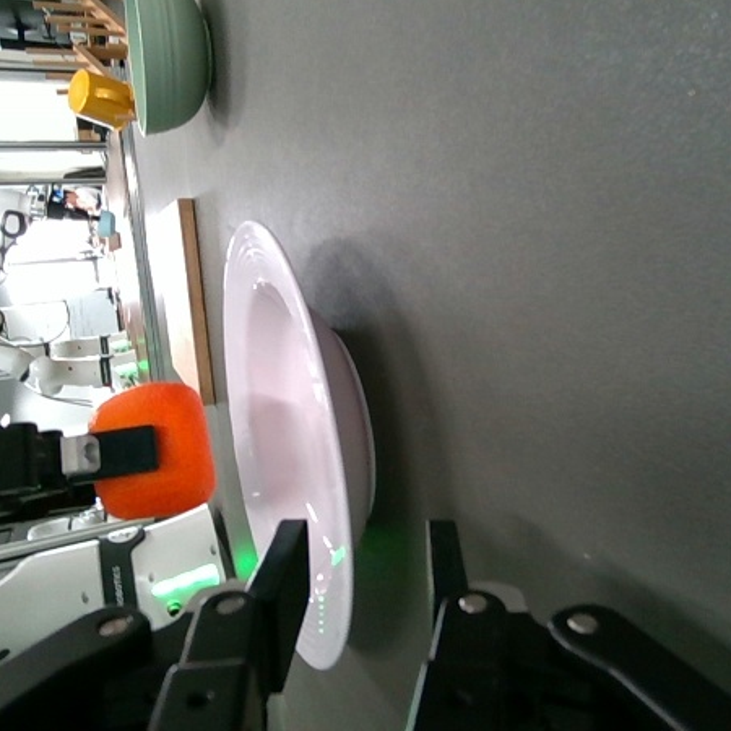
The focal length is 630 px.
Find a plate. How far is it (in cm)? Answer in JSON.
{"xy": [302, 445], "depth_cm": 35.7}
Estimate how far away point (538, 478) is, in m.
0.174
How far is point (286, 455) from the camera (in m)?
0.374
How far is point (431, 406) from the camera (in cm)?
22.7
